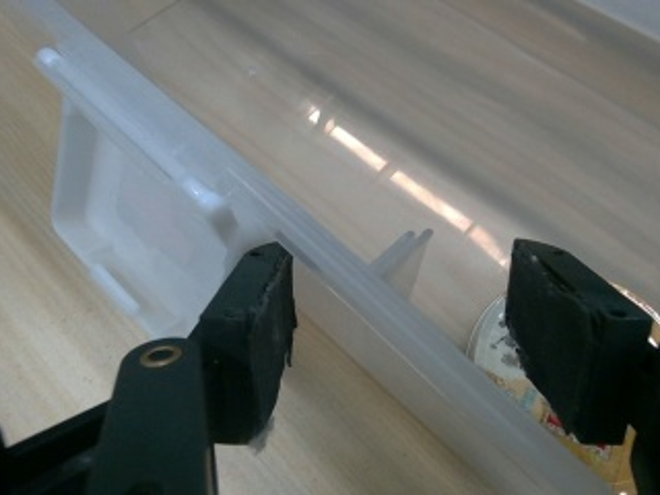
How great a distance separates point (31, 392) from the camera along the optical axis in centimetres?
17.2

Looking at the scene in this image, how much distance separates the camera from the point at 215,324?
0.235ft

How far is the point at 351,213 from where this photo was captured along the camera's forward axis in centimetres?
19.4

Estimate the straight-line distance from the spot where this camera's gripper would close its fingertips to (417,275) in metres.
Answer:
0.072

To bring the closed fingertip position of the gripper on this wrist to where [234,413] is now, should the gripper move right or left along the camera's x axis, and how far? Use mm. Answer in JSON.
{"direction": "left", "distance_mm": 33}

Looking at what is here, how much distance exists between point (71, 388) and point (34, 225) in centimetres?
7.6

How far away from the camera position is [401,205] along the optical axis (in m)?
0.194

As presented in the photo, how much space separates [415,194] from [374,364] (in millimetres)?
76

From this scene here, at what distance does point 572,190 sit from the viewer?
192 millimetres

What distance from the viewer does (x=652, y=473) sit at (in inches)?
2.31

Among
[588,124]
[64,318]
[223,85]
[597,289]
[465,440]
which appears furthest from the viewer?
[223,85]

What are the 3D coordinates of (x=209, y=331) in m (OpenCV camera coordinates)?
(-0.019, 0.013, 0.072)

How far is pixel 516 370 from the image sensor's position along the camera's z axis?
12.8 cm

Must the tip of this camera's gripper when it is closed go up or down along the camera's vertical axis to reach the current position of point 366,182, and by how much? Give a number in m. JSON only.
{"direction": "up", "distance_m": 0.036}

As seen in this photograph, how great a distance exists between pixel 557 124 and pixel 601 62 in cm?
5.1

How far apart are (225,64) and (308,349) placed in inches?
6.08

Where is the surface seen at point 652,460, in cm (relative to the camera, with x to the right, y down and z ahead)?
(4.5, 3.0, 5.9)

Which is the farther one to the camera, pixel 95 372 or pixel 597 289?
pixel 95 372

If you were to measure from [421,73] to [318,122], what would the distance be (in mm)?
60

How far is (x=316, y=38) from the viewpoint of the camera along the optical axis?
0.240 meters

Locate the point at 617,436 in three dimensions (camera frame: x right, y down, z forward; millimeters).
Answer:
(45, 30, 67)

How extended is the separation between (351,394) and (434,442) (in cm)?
3.3

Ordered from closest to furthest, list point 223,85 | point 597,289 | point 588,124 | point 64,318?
point 597,289 → point 64,318 → point 588,124 → point 223,85

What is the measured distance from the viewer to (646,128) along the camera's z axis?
20.3cm

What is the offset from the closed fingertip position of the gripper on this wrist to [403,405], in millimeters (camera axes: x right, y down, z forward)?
(10, 51, 49)

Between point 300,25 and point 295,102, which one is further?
point 300,25

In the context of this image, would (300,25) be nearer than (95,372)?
No
